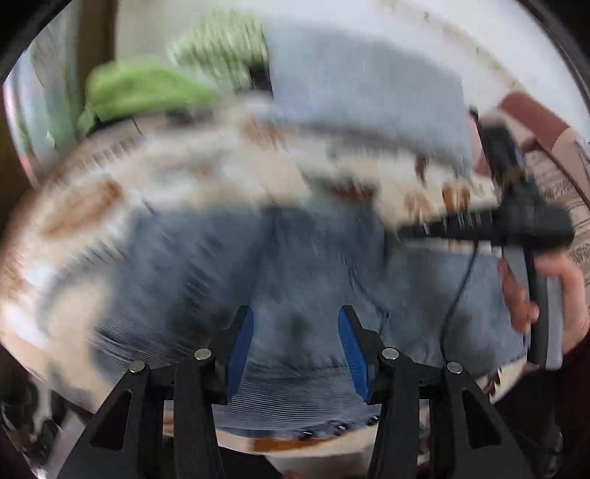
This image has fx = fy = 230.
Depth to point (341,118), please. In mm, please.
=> 428 millimetres
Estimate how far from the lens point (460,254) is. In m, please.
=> 0.231 metres
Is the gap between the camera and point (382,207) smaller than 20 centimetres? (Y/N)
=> N
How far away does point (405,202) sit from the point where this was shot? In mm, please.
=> 367 millimetres
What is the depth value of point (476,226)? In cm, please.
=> 11.7 centimetres
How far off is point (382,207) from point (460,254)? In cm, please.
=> 14.7 centimetres
